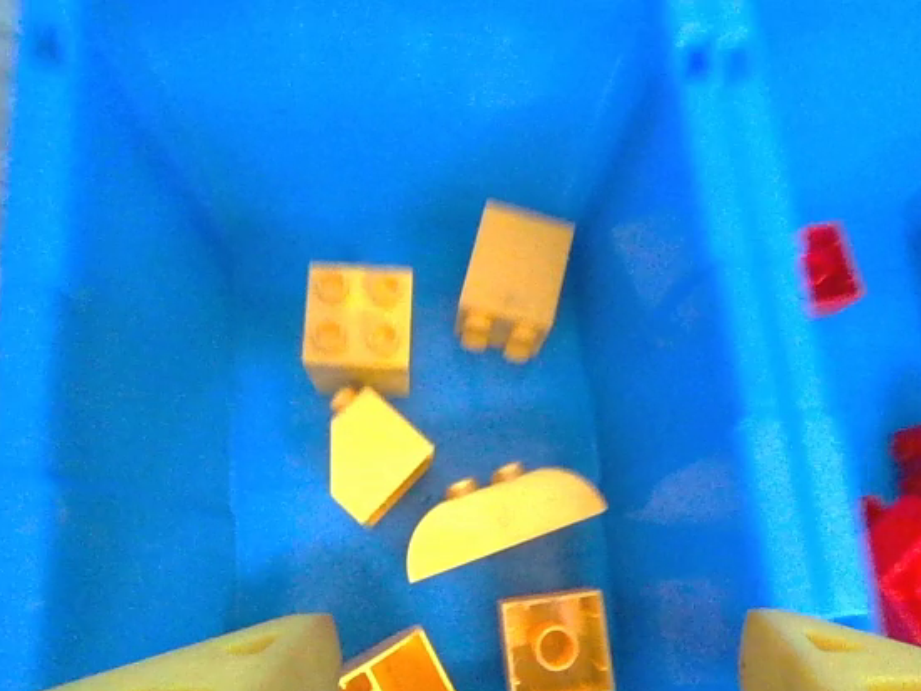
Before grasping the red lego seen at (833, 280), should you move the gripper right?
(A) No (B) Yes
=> (B) Yes
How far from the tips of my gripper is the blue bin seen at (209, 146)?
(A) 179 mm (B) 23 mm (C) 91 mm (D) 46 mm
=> (A) 179 mm
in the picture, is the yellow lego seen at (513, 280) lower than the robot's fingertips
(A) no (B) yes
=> (A) no
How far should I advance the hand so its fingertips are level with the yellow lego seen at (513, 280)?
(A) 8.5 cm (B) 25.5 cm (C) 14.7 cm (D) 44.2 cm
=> (C) 14.7 cm
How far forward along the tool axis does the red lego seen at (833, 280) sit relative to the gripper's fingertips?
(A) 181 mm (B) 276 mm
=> (A) 181 mm
